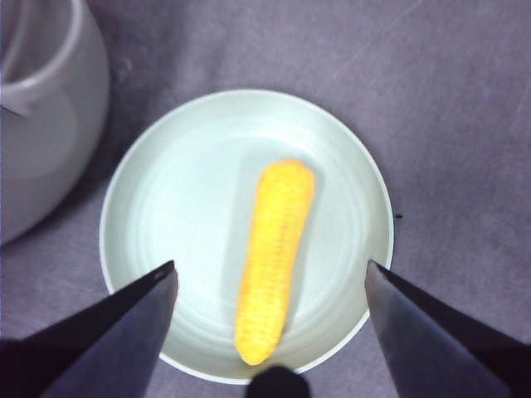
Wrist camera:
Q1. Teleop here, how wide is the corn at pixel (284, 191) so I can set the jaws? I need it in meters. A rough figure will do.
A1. 0.03

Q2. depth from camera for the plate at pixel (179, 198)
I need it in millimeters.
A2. 283

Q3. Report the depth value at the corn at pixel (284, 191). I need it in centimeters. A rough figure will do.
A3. 25

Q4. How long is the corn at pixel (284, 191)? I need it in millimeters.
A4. 134

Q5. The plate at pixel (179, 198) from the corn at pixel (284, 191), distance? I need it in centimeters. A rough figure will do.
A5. 9

